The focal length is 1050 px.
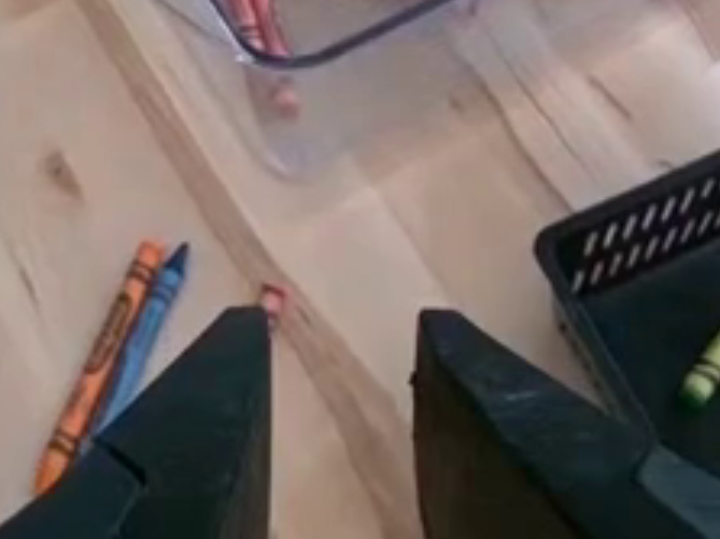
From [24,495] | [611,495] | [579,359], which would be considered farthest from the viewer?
[579,359]

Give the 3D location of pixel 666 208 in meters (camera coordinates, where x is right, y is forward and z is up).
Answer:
(0.092, 0.329, 0.019)

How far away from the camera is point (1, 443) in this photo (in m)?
0.330

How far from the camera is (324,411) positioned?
0.341m

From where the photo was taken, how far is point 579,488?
73 mm

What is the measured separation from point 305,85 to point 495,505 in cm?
31.0

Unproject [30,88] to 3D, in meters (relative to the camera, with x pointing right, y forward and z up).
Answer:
(-0.122, 0.374, 0.067)

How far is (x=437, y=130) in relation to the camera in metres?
0.378

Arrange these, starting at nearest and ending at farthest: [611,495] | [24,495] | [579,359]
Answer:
[611,495]
[24,495]
[579,359]

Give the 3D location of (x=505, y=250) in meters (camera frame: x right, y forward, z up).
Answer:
(0.048, 0.364, 0.007)

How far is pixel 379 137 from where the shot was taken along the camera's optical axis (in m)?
0.376

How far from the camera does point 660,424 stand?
1.125 feet

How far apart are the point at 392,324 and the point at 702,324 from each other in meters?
0.101

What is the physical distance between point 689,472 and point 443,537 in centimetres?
2.9

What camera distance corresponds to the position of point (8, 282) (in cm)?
34.9

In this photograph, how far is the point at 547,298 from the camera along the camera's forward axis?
14.15 inches

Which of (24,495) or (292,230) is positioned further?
(292,230)

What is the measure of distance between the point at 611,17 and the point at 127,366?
0.723 ft

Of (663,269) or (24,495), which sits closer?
(24,495)

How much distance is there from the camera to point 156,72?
14.94 inches

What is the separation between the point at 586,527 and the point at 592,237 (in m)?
0.256

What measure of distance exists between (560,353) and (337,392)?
0.243 ft
